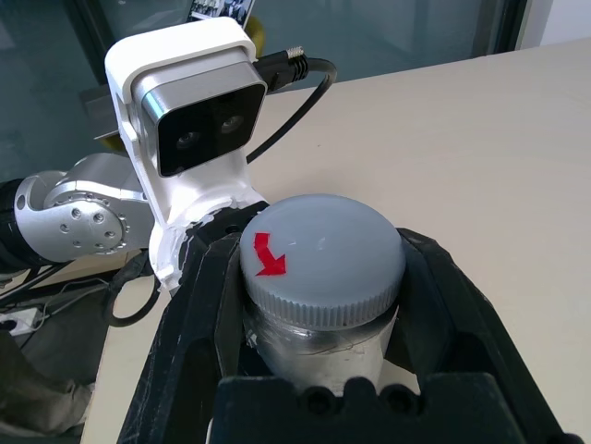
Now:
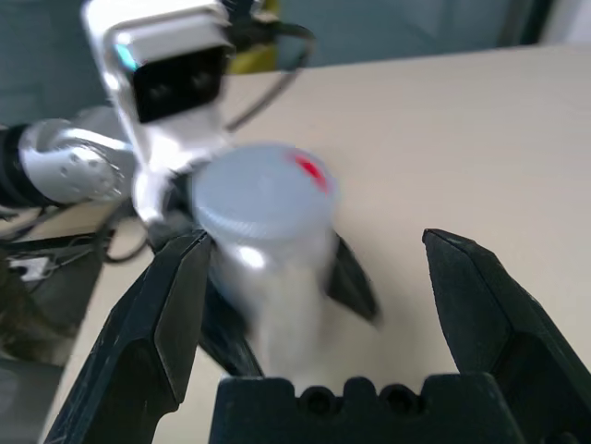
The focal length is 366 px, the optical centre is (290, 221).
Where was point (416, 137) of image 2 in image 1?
[418, 154]
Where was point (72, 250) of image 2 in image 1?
[64, 296]
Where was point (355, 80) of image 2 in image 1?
[344, 102]
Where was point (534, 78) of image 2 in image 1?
[521, 85]
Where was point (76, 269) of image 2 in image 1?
[68, 317]
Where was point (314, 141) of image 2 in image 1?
[314, 168]
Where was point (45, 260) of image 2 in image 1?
[34, 311]
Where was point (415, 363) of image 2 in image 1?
hidden
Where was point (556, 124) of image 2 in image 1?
[555, 129]
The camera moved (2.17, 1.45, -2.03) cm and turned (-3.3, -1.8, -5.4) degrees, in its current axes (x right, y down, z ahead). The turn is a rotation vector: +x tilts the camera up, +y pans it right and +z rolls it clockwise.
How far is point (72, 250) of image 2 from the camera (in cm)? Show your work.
In image 1: (64, 296)
Lens distortion: small
Corrected for the turn = (64, 296) rotated by (3.3, 1.8, 5.4) degrees = (76, 253)
Parallax in x = 76 - 72 = 4 px, too small to triangulate
Estimated depth ≈ 141.2 cm
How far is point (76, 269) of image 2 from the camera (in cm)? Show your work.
In image 1: (68, 317)
Lens distortion: small
Corrected for the turn = (68, 317) rotated by (3.3, 1.8, 5.4) degrees = (79, 273)
Parallax in y = 273 - 269 = 4 px, too small to triangulate
Estimated depth ≈ 133.5 cm
